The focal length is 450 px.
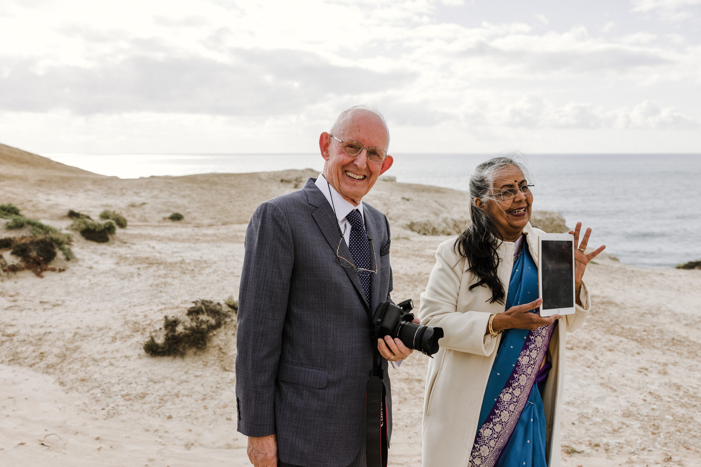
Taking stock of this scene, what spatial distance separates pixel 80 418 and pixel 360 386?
394cm

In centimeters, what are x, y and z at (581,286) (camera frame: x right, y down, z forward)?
(110, 25, 215)

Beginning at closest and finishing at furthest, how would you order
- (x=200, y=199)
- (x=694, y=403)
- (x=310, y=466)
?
(x=310, y=466)
(x=694, y=403)
(x=200, y=199)

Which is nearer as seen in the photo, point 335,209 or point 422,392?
point 335,209

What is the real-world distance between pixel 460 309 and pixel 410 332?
536 mm

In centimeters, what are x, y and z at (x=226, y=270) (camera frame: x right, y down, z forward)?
(-280, 84, 1016)

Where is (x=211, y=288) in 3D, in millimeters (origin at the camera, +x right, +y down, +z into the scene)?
(-2671, 1067, 8648)

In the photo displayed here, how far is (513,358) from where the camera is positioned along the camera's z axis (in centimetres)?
202

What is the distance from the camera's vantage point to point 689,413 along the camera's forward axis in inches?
193

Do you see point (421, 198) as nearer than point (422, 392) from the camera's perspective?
No

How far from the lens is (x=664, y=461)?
3.93m

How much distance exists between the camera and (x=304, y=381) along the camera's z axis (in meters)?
1.63

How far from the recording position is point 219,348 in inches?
235

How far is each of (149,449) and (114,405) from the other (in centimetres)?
104

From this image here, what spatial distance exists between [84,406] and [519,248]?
4.62 meters

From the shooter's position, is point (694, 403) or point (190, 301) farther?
point (190, 301)

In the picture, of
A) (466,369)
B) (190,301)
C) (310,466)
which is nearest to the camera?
(310,466)

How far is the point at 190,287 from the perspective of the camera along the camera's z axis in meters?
8.66

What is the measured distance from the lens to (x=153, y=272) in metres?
9.58

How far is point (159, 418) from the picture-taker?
4527mm

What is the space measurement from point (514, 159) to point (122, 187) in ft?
86.1

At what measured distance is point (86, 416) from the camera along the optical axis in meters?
4.43

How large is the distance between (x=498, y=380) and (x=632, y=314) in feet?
26.7
